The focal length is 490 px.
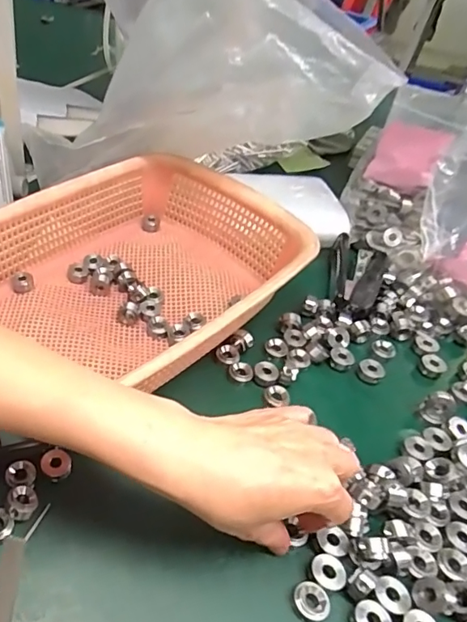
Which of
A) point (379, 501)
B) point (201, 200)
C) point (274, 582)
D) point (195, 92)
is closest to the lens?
point (274, 582)

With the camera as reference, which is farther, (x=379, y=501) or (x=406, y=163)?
(x=406, y=163)

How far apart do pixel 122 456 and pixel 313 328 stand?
27.5 centimetres

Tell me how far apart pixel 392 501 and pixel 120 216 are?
1.172 feet

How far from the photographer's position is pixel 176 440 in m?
0.24

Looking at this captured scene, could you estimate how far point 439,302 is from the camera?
1.690 feet

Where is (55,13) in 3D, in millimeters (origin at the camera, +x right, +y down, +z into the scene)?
(-419, -700, 1069)

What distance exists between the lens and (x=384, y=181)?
1.774 feet

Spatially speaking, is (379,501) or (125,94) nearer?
(379,501)

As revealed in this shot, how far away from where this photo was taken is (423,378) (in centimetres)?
47.3

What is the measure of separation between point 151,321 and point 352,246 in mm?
250

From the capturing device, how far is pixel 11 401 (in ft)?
0.68

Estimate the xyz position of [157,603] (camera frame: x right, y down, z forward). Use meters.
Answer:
(-0.046, 0.169, 0.279)

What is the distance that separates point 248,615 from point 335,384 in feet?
0.66

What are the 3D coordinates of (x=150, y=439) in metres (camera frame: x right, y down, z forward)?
(-0.041, 0.061, 0.229)

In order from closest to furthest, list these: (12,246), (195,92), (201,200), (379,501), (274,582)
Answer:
(274,582) < (379,501) < (12,246) < (195,92) < (201,200)

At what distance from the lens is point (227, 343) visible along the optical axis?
0.43m

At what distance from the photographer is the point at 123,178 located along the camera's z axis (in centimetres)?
48.6

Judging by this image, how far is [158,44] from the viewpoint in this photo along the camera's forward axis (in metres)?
0.41

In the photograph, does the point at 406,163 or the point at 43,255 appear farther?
the point at 406,163

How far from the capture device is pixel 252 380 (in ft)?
1.35

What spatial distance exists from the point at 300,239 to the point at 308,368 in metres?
0.11

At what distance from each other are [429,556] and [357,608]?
0.06 meters
